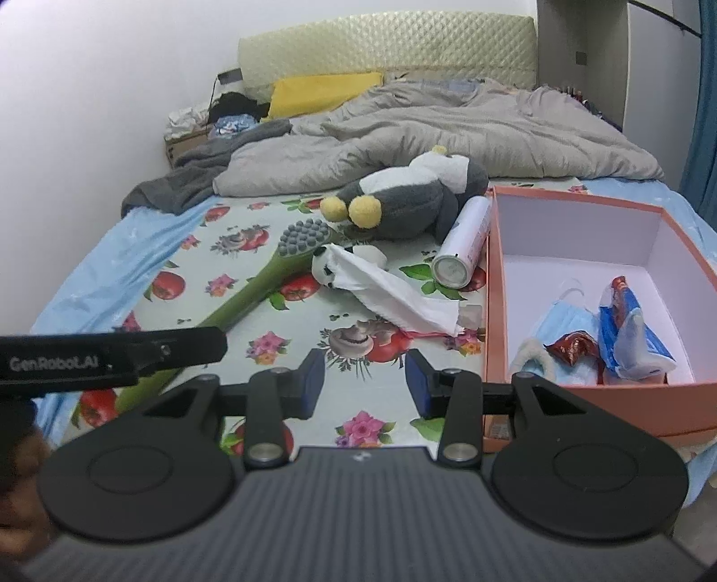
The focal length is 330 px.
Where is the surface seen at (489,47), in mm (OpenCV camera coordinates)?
(742, -1357, 1515)

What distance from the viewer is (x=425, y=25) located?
149.4cm

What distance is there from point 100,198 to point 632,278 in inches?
75.27

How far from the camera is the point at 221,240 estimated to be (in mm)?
636

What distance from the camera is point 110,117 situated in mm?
1163

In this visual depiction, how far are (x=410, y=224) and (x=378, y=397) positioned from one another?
0.875 ft

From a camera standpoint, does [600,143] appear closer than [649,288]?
No

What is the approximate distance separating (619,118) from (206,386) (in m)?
2.212

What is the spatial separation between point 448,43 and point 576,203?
1688 mm

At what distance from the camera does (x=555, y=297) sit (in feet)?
1.360

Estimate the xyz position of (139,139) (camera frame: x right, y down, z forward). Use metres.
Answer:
(-1.246, -0.764, 1.421)

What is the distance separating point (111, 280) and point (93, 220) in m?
0.954

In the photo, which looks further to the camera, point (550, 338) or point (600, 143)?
point (600, 143)

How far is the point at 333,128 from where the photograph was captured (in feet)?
2.960

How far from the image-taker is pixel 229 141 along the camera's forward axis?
111.6 centimetres

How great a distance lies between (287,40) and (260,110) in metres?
0.480

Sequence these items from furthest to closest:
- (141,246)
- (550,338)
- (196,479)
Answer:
(141,246), (550,338), (196,479)

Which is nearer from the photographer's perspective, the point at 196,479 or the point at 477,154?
the point at 196,479

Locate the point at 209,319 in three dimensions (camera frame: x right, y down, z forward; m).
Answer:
(-0.216, 0.060, 0.431)

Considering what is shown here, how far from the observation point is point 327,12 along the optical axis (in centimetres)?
152.6

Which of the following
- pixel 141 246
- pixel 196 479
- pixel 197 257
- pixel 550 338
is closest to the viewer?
pixel 196 479

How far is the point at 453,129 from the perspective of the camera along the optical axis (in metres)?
0.770

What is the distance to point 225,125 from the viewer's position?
159.5 cm
